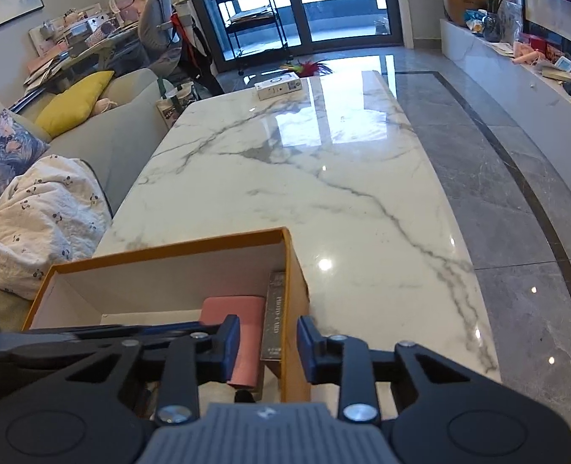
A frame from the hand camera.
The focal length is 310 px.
Okay, pixel column 413, row 263 versus pixel column 197, row 104: which one's closer to the camera?
Pixel column 413, row 263
Okay, pixel column 300, row 88 versus pixel column 308, row 157: which one's closer to the camera?
Pixel column 308, row 157
Okay, pixel column 194, row 41 versus pixel column 528, row 344: which one's closer to the camera?
Pixel column 528, row 344
Pixel column 528, row 344 to pixel column 197, row 104, how far? A rough figure will do.
114cm
How far away from the viewer does pixel column 44, row 173 sit? A rough figure will do.
79cm
If I drew a straight line from pixel column 44, row 173 to pixel column 194, row 41, how long would it be? A rough figure will do.
139cm
